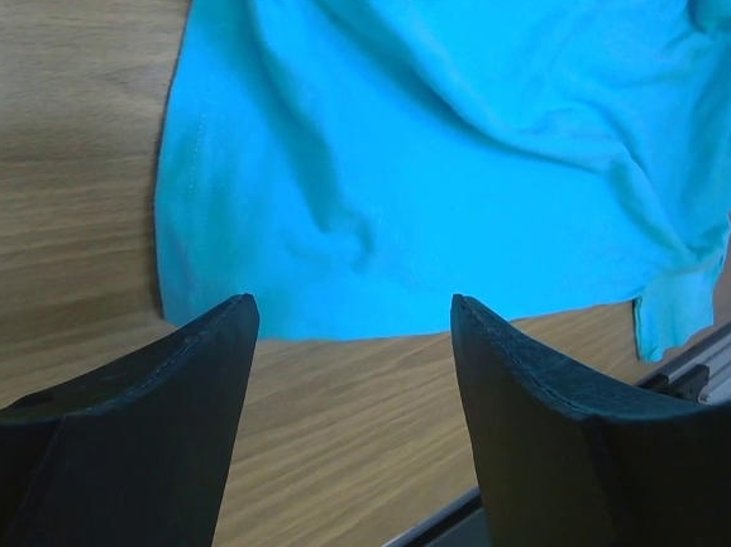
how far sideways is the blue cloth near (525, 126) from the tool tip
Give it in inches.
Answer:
Right by 3.6 in
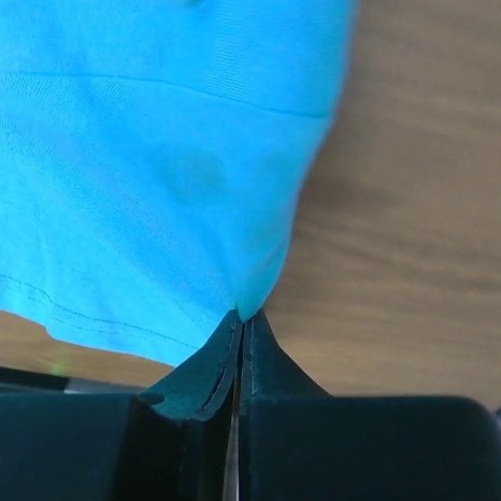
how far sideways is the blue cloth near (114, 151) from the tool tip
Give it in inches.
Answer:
Left by 1.6 in
